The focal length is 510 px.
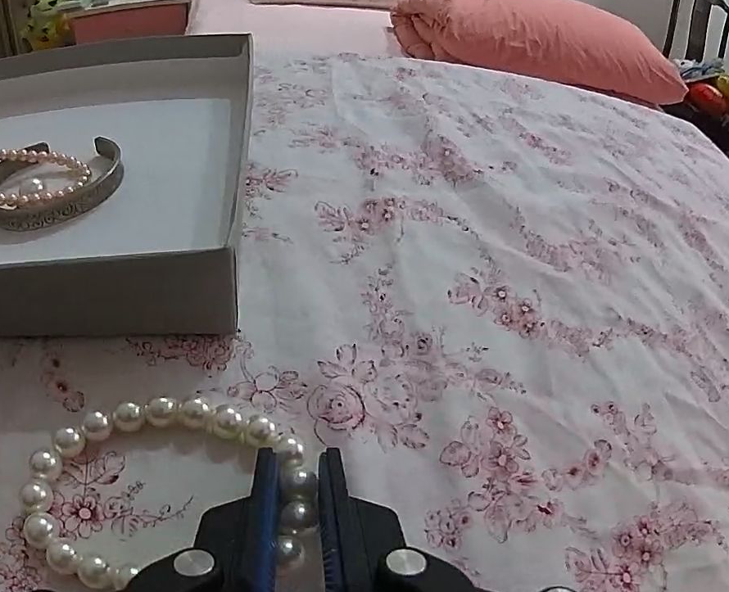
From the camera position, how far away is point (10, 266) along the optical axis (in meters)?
0.114

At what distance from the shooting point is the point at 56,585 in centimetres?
9.1

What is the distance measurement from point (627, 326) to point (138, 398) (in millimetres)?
182

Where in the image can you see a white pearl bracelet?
(169, 414)

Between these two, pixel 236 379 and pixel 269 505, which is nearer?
pixel 269 505

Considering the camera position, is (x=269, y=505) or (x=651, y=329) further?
(x=651, y=329)

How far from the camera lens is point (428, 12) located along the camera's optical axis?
1109mm

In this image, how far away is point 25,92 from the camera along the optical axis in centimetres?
25.0

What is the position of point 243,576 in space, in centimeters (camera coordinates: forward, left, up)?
(7.0, 1.8, -4.5)

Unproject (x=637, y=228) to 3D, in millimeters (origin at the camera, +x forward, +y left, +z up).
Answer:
(243, -148, 39)

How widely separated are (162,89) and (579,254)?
0.801ft

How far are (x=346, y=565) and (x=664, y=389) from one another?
0.151 meters

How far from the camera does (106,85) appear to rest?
262 millimetres

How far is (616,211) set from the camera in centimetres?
24.9

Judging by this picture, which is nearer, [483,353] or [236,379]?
[236,379]

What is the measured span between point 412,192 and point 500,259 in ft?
0.170

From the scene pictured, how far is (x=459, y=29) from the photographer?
97.8 cm

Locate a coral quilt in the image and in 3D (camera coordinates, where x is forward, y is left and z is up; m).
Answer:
[530,29], at (1.001, -0.394, 0.609)

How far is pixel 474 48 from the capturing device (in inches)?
39.29

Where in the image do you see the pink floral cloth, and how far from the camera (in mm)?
(546,300), 188 mm
